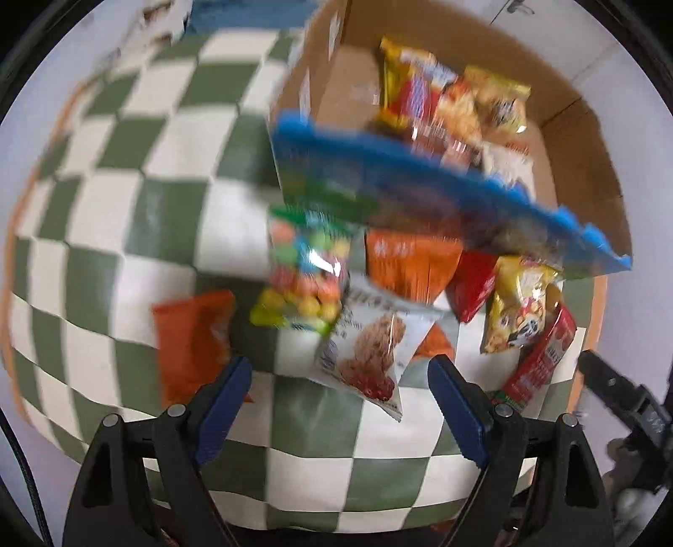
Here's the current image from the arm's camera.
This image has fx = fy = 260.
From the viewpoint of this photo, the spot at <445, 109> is 17.4 centimetres away.
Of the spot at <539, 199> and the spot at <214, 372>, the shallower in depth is the spot at <214, 372>.
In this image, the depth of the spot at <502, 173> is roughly 18.7 centimetres.
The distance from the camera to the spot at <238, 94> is 17.6 centimetres.
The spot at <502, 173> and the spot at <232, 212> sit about 23.6 centimetres from each other.
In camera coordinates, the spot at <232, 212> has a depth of 17.6 centimetres.
